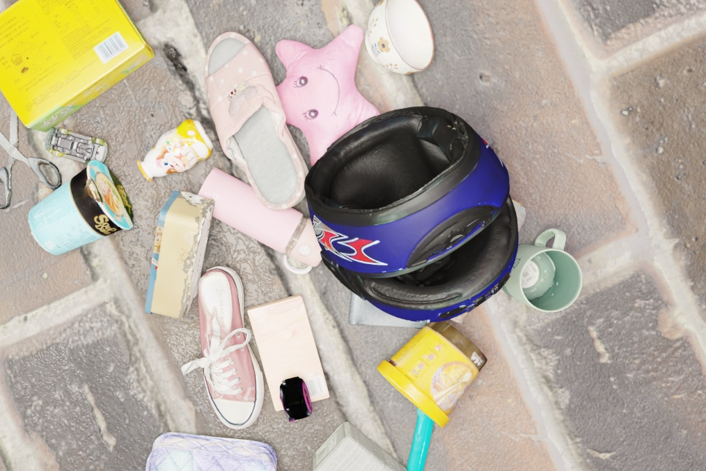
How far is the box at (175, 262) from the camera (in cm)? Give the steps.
Edges: (190, 192), (165, 316)
Physical size parallel to the image plane ≈ 17.6 cm
Size in pixels = √((190 - 165)² + (316 - 192)²) = 126 px
Focal length ≈ 640 px
Depth = focal length · physical size / size in pixels = 640 · 17.6 / 126 = 89.4 cm
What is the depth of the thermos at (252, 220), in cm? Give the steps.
Edges: (205, 178), (321, 261)
Physical size parallel to the image plane ≈ 20.6 cm
Size in pixels = √((321 - 205)² + (261 - 178)²) = 143 px
Depth = focal length · physical size / size in pixels = 640 · 20.6 / 143 = 92.2 cm
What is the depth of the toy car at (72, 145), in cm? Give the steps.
Edges: (46, 138), (107, 155)
Physical size parallel to the image plane ≈ 9.3 cm
Size in pixels = √((107 - 46)² + (155 - 138)²) = 63 px
Depth = focal length · physical size / size in pixels = 640 · 9.3 / 63 = 94.5 cm
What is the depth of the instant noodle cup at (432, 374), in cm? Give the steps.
Edges: (381, 361), (449, 420)
Physical size parallel to the image plane ≈ 12.6 cm
Size in pixels = √((449 - 381)² + (420 - 361)²) = 90 px
Depth = focal length · physical size / size in pixels = 640 · 12.6 / 90 = 89.6 cm
